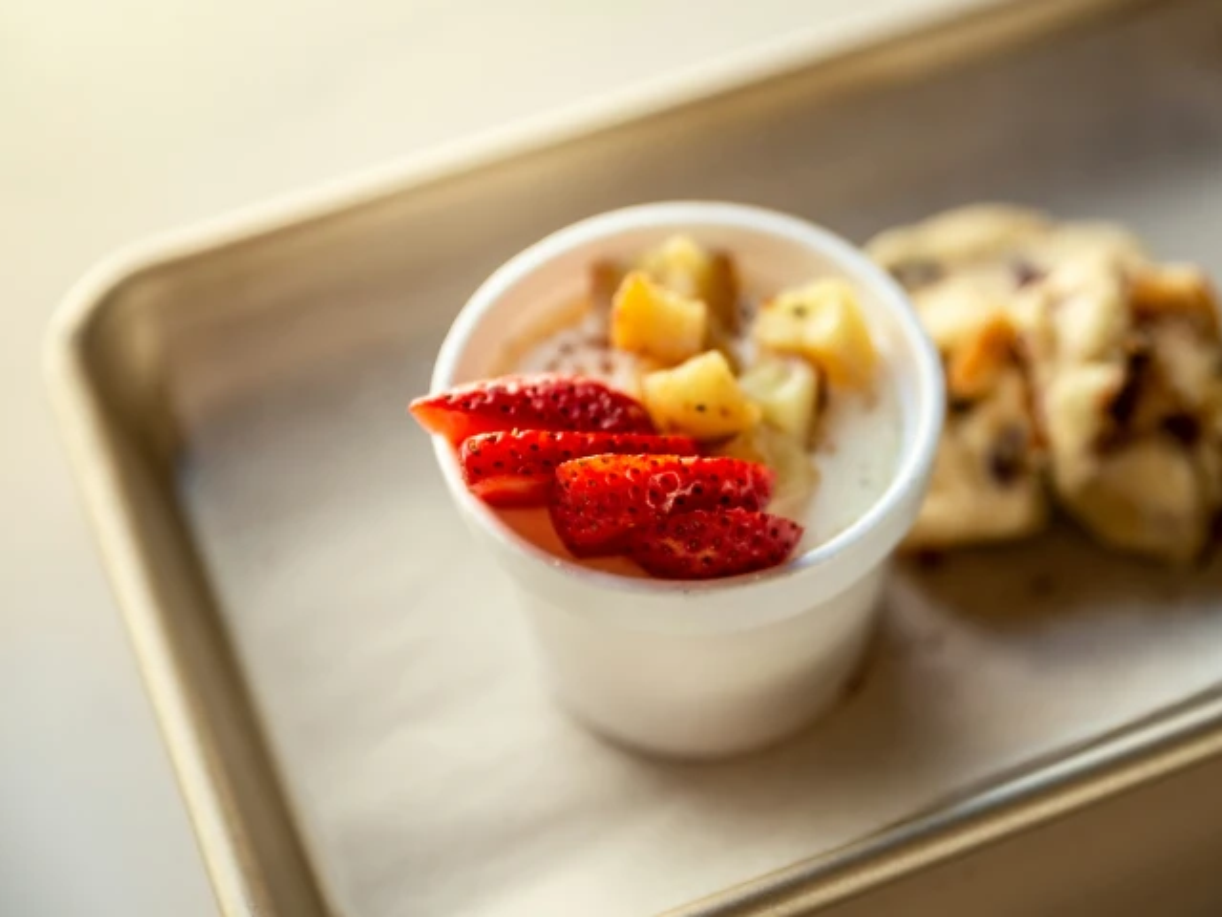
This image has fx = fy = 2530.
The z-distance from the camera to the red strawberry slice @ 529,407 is 44.5 centimeters.
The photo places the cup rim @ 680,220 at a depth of 48.3 centimeters.
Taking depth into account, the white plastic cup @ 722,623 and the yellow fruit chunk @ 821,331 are 5.7 centimeters apart.
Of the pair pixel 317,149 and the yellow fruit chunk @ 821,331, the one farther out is pixel 317,149.
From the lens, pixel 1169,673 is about 50.0 centimeters away.
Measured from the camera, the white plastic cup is 44.7 centimeters away.
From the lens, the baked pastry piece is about 49.9 centimeters away.
